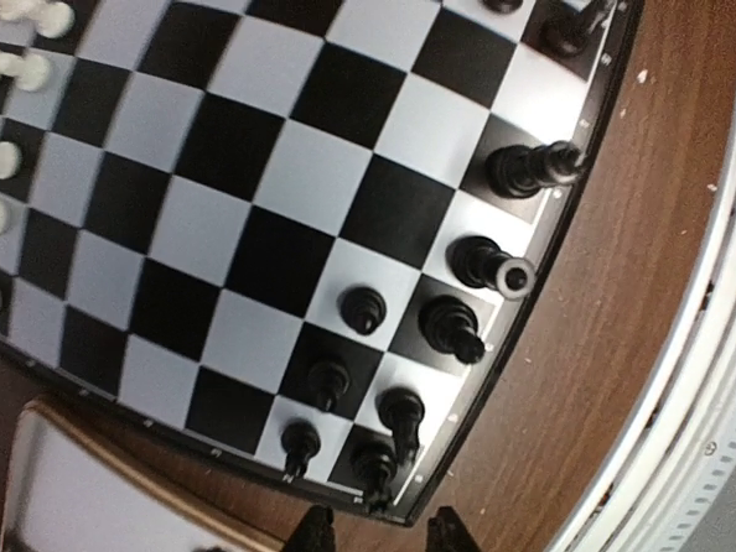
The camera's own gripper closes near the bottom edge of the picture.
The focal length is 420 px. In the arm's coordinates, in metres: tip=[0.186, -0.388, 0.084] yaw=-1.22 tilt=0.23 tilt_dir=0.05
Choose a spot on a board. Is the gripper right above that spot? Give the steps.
Board: at (239, 161)
Where the gripper would land: (369, 412)
Gap right in the picture ≈ -0.044 m
Gap up in the picture ≈ 0.093 m
Picture right, in the arm's axes = (cos(yaw), sin(yaw)) = (cos(-1.22), sin(-1.22)) = (0.344, -0.939)
Picture up, in the arm's axes = (-sin(yaw), cos(yaw)) = (0.939, 0.344)
Move = gap right × picture right + gap up × picture up = -0.044 × (0.344, -0.939) + 0.093 × (0.939, 0.344) = (0.072, 0.073) m
Target = tip + move = (0.186, -0.388) + (0.072, 0.073) = (0.258, -0.315) m
Length of the move = √(0.072² + 0.073²) = 0.103 m
Lined up (within 0.02 m)? 0.103 ≥ 0.02, so no
